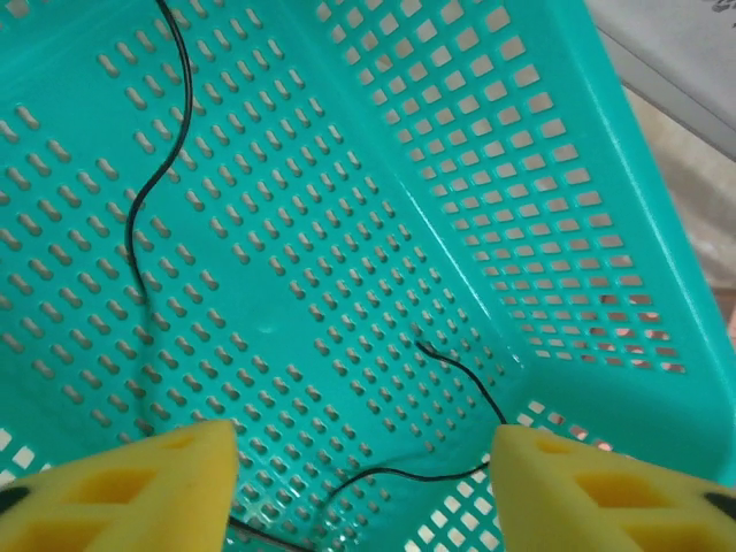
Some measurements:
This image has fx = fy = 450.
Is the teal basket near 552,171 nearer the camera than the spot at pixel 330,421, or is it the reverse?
The teal basket near 552,171 sits closer.
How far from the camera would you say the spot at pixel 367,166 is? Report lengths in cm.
It's roughly 22.5 cm from the lens.
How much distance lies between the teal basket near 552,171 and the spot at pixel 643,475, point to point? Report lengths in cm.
Just about 13.2 cm.
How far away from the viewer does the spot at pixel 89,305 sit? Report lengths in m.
About 0.183 m.
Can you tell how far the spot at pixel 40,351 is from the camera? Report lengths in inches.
The spot at pixel 40,351 sits about 7.0 in away.
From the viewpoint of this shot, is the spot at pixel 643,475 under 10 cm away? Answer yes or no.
yes
